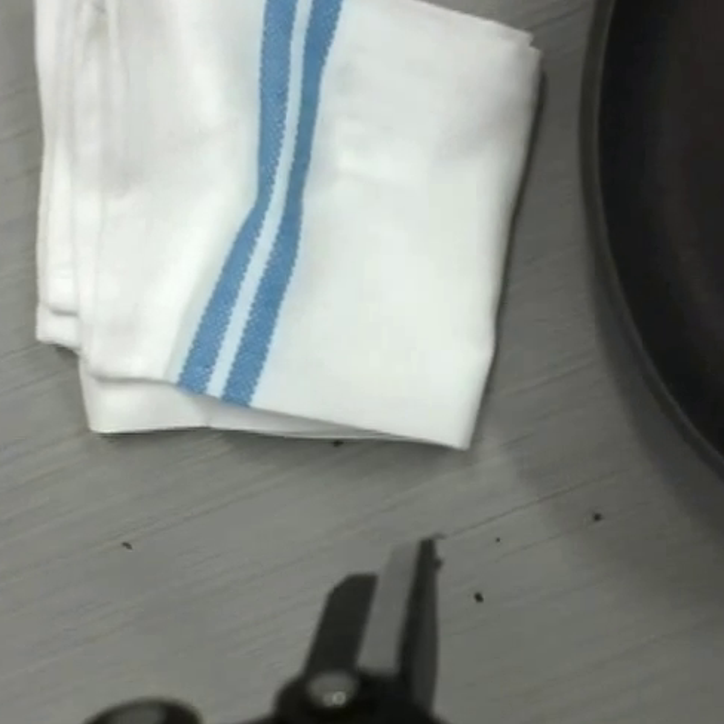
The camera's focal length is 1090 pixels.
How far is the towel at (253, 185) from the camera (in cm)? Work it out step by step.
Physical span ≈ 16.2 cm
Endpoints: (42, 177), (515, 197)
Span in pixels = √((515 - 42)² + (197 - 177)²) = 473 px
Distance from the camera = focal length × physical span / span in pixels = 1090 × 16.2 / 473 = 37.3 cm
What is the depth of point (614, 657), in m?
0.445
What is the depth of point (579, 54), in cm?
38.2
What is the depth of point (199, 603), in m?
0.427
